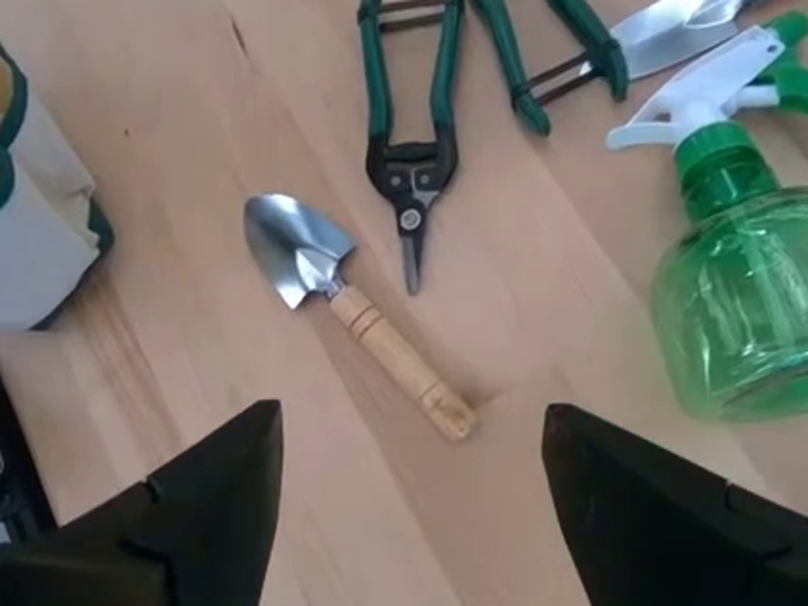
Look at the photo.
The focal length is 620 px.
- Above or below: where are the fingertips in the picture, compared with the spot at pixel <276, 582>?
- In the picture, the fingertips are above the spot at pixel <276, 582>.
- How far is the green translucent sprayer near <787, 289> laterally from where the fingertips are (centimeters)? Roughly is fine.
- 13 cm to the right.
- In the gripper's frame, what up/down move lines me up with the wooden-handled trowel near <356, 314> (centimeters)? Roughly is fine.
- Go 5 cm down.
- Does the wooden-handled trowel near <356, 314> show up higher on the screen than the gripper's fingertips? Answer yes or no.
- Yes.
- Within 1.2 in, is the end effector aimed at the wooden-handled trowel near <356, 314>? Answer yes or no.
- no
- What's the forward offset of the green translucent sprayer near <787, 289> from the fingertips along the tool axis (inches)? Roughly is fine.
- 4 in more.
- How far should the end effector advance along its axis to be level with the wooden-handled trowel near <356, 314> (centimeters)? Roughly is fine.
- Around 19 cm forward.
